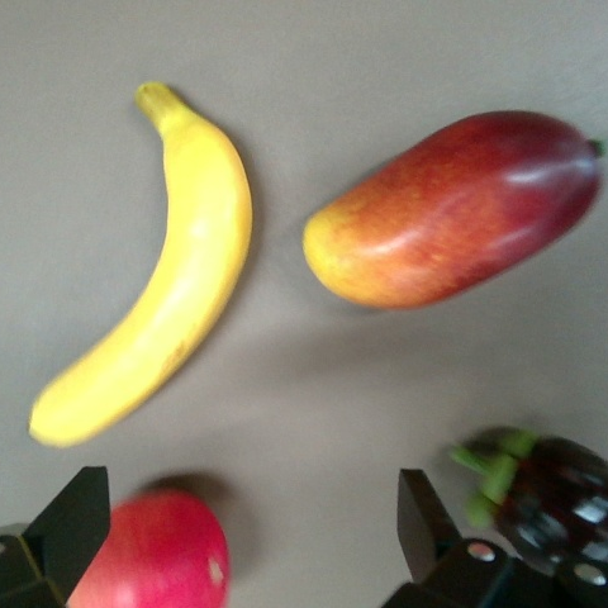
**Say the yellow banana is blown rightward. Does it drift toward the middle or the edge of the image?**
the middle

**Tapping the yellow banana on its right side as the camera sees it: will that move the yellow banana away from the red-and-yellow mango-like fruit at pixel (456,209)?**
yes

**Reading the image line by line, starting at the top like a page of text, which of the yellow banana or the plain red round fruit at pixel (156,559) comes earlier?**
the yellow banana

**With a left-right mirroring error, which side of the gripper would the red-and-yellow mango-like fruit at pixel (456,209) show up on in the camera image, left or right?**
left

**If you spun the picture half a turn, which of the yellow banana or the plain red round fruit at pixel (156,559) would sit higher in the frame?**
the plain red round fruit

